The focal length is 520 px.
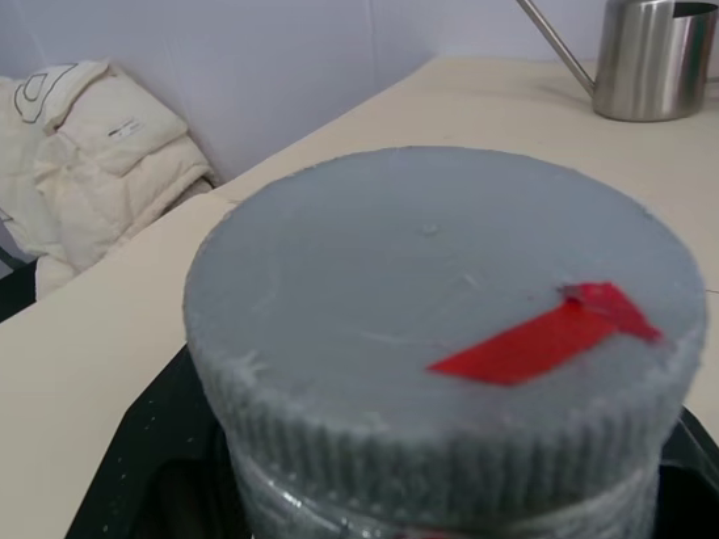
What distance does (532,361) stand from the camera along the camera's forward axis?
0.053 m

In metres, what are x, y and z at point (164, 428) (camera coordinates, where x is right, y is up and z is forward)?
(-0.024, -0.020, 0.064)

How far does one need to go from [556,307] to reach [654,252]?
15 millimetres

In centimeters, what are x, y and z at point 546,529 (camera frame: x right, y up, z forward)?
(2.0, -2.8, 5.5)

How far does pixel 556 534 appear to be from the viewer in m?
0.055

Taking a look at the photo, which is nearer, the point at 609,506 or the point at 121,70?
the point at 609,506

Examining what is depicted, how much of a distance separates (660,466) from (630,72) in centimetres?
45.1

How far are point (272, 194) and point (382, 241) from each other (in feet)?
0.060

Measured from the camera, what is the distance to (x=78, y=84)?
0.942 metres

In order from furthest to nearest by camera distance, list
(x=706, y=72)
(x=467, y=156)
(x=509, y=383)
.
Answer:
(x=706, y=72)
(x=467, y=156)
(x=509, y=383)

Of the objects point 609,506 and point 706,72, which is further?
point 706,72

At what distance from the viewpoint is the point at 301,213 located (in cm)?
6.5

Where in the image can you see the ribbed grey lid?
[445,345]

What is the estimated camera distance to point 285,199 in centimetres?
6.8

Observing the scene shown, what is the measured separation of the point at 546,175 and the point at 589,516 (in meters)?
0.041

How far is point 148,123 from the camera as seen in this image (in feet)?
2.773

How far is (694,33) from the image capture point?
1.293 ft

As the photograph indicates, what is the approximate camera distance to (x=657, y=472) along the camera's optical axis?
61 millimetres
